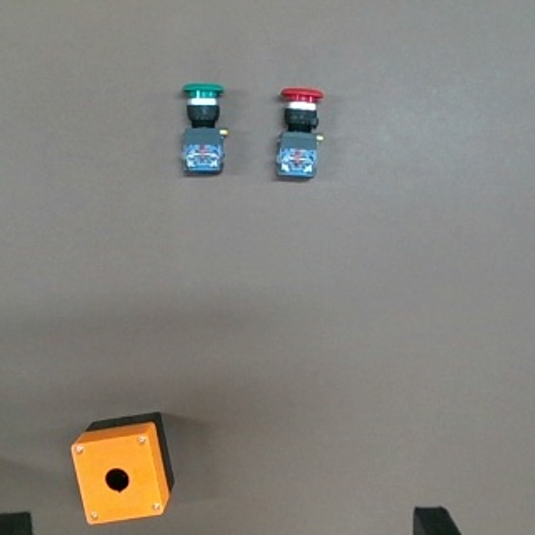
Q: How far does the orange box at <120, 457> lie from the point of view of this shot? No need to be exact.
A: It's roughly 23 inches from the lens.
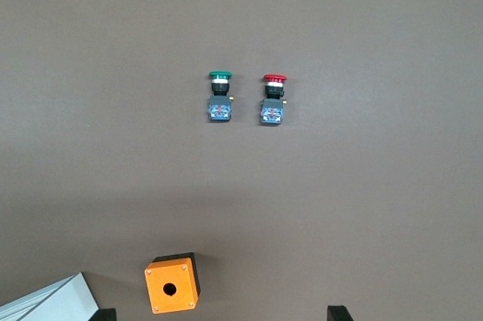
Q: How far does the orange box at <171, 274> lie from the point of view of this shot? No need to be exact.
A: It's roughly 23 inches from the lens.
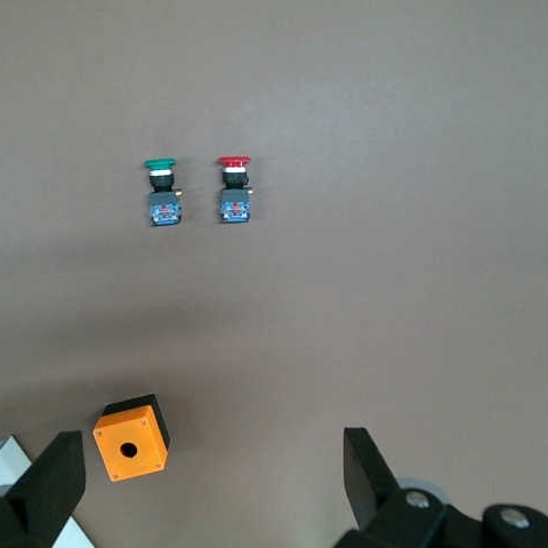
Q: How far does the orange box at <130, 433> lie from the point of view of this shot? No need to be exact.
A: It's roughly 22 inches from the lens.
